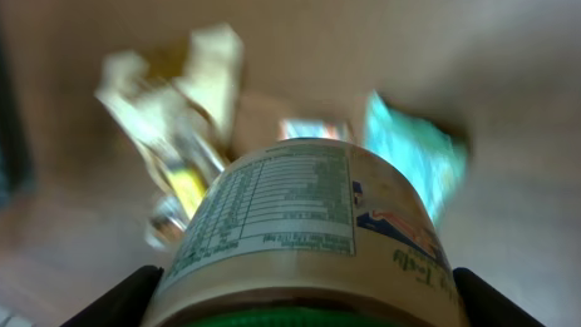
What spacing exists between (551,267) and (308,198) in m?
0.277

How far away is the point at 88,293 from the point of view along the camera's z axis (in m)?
0.633

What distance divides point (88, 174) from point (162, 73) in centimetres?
23.2

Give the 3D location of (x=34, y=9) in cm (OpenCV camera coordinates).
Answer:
(-31.6, -19.1, 50.3)

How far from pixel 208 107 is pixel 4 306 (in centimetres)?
72.2

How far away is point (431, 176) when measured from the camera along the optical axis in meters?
0.279

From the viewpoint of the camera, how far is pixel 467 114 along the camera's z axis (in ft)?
0.922

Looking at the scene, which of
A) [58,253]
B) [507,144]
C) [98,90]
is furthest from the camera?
[58,253]

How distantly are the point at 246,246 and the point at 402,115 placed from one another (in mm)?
247

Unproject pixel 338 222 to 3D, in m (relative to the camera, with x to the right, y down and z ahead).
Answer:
(0.009, 0.011, 0.079)

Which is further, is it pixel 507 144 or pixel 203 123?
pixel 203 123

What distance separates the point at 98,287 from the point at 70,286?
7.4 cm

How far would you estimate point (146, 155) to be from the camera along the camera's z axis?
42.5 cm

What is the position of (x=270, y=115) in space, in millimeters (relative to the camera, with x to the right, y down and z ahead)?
(-18, -43, 368)

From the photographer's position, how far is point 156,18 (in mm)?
405

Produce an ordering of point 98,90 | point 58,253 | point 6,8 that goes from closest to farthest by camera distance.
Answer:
point 98,90
point 6,8
point 58,253

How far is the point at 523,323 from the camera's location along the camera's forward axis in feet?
0.218

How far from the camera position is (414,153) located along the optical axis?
281 millimetres

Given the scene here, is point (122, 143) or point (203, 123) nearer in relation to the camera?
point (203, 123)

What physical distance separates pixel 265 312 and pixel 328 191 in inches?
1.22

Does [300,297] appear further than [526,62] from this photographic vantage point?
No

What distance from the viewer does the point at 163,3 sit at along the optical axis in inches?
15.50

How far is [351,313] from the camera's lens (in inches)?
2.51
